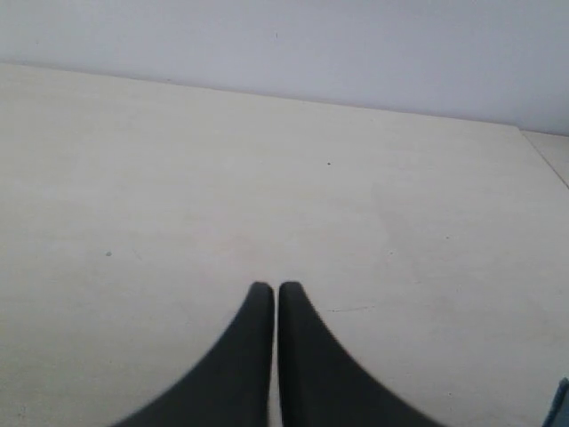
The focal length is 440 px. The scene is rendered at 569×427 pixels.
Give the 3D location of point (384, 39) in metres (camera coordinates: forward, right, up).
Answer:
(0.585, 0.134, 0.206)

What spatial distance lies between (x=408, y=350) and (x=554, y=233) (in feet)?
0.771

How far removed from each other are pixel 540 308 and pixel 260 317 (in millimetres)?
342

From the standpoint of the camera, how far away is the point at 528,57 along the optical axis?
586mm

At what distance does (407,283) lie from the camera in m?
0.362

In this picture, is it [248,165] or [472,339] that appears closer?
[472,339]

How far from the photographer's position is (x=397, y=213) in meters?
0.440

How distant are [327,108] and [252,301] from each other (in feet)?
1.813

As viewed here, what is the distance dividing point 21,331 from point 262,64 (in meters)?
0.450

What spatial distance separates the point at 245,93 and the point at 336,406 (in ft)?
2.004

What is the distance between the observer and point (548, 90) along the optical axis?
24.10 inches

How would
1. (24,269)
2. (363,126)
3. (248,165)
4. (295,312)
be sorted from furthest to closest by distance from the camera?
1. (363,126)
2. (248,165)
3. (24,269)
4. (295,312)

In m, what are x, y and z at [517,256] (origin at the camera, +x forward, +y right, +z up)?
(0.405, 0.215, -0.057)

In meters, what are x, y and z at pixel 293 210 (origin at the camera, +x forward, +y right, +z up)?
(0.426, 0.010, -0.015)

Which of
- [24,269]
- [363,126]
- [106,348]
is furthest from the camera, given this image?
[363,126]

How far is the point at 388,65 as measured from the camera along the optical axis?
60.6cm

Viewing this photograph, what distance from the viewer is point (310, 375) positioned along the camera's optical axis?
0.240 feet

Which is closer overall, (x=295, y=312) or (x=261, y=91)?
(x=295, y=312)

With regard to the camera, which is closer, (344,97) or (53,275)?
(53,275)

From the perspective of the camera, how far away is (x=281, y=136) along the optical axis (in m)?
0.547

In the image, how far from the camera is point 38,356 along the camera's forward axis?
277mm

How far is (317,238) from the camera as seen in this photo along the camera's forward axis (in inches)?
15.57

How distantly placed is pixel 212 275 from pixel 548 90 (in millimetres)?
541
